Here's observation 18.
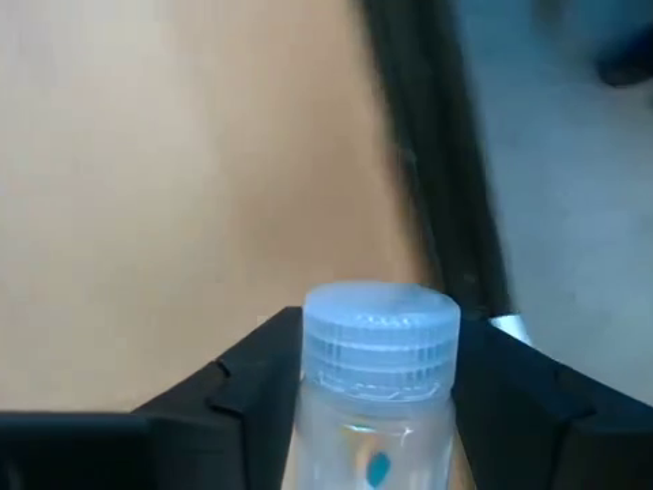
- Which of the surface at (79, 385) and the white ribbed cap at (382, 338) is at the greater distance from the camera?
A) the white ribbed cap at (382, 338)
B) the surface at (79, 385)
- B
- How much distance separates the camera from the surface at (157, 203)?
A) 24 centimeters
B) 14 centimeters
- B
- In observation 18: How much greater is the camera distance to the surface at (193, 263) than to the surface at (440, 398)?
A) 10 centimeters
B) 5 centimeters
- B
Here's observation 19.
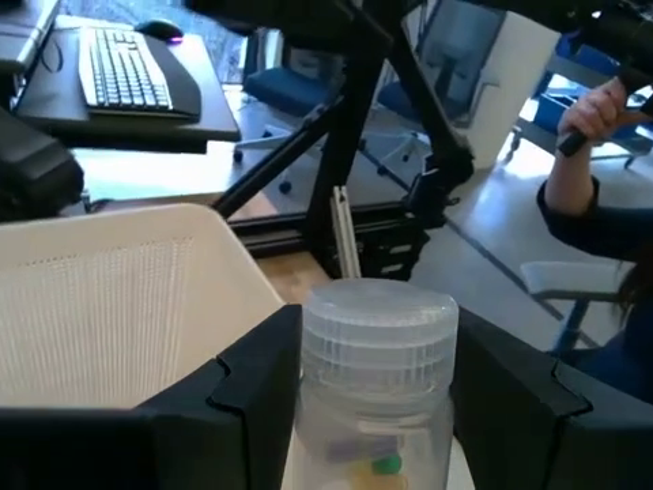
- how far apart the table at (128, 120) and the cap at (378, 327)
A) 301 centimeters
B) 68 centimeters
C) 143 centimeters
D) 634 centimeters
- B
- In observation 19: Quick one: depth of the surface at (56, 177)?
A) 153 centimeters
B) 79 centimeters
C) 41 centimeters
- C
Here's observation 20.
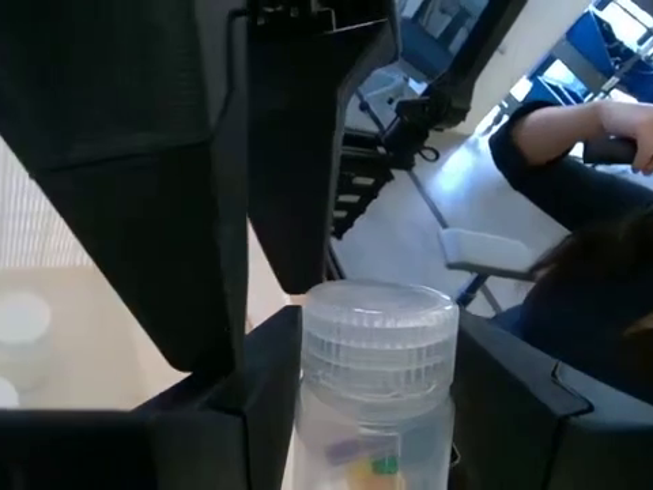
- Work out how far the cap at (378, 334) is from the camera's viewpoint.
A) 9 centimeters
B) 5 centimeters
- A
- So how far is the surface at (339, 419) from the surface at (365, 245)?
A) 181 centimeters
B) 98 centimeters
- A
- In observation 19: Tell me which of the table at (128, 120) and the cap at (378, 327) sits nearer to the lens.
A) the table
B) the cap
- B
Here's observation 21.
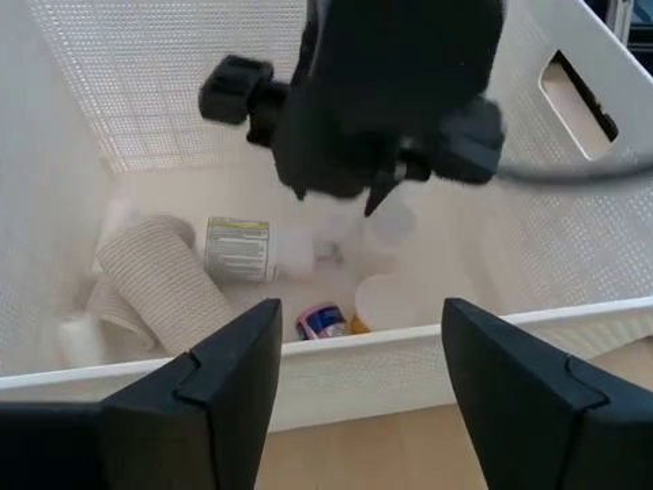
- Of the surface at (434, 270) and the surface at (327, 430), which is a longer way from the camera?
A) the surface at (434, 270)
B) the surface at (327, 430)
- A
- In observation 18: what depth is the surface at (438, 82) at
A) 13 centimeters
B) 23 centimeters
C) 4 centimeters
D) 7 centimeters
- A
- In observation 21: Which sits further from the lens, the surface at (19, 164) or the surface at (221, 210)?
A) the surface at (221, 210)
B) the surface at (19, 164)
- A
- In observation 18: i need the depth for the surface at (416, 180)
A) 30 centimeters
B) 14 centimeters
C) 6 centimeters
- B
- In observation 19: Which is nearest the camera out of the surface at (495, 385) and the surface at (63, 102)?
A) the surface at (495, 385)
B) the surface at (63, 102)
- A
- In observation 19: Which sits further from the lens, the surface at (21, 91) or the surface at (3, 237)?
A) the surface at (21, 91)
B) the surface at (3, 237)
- A
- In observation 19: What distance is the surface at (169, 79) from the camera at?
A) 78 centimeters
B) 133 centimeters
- A
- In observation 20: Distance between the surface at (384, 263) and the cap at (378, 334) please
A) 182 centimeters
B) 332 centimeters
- A
